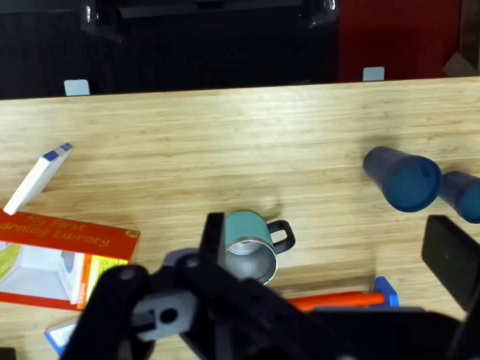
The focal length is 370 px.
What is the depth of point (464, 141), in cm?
65.2
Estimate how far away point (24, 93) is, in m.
1.300
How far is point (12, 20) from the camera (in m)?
1.226
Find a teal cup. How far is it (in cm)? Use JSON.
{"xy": [252, 250], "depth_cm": 64.8}
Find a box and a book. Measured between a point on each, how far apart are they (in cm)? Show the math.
Box: at (32, 259), depth ~ 63.8 cm
Book: at (50, 161), depth ~ 50.6 cm
Gap across the image ~ 19.4 cm
Depth gap = 63.8 - 50.6 = 13.2 cm
Total distance = sqrt(gap across the image**2 + depth gap**2) = sqrt(19.4**2 + 13.2**2) = 23.5 cm
